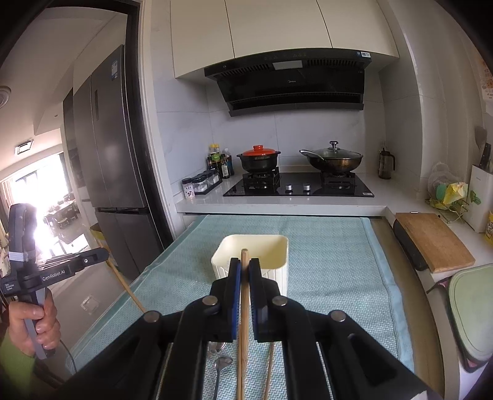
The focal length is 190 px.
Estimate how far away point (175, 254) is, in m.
0.65
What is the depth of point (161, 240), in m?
1.05
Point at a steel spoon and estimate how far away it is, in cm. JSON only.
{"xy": [221, 363], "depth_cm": 27.9}
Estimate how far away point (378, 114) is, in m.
0.89
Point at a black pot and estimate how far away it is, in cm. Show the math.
Location: (266, 163)
Edge pixels: (241, 164), (277, 161)
Apparent size = sqrt((277 - 241)^2 + (164 - 161)^2) = 36 px
Actual size ≈ 19.8 cm
Distance from the camera = focal length * actual size / apparent size = 190 * 19.8 / 36 = 104.5 cm
